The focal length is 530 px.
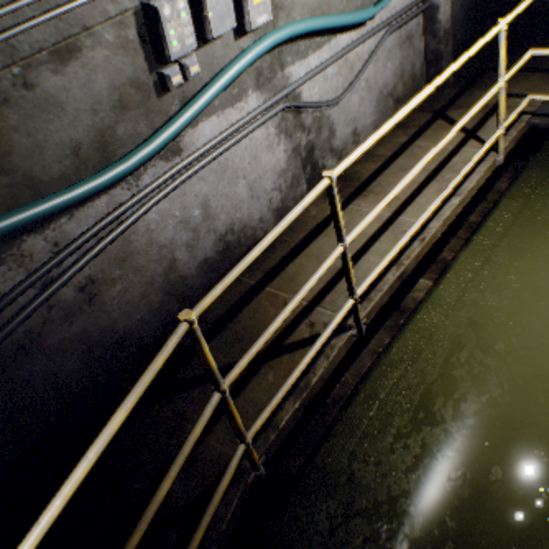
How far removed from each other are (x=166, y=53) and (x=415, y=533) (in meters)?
3.58

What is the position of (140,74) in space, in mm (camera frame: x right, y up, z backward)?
(-897, 1341, -3406)

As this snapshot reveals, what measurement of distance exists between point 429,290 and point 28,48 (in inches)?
149

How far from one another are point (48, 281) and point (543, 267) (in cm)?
444

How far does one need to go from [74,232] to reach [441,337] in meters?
3.25

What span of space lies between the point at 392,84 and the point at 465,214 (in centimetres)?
172

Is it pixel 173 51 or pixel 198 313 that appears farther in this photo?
pixel 173 51

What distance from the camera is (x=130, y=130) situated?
3.49 metres

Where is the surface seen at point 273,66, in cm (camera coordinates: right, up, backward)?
(-1, 178, -436)

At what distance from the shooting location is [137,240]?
3803 millimetres

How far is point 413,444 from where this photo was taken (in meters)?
4.11

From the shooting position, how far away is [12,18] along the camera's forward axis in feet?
8.48

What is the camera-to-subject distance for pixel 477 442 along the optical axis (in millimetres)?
4003

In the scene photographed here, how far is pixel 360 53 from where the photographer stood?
5.24m

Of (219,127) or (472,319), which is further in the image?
(472,319)

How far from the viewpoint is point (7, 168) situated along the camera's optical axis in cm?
290

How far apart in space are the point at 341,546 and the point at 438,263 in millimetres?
2655

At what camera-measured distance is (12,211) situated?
9.42 feet

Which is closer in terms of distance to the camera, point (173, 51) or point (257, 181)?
point (173, 51)

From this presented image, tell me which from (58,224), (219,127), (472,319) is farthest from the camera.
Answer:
(472,319)

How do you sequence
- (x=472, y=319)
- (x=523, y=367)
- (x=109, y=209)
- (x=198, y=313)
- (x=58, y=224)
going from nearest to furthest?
1. (x=198, y=313)
2. (x=58, y=224)
3. (x=109, y=209)
4. (x=523, y=367)
5. (x=472, y=319)

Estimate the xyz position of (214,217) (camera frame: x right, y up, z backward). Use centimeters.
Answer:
(-51, 49, -438)

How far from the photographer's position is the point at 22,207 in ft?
9.55
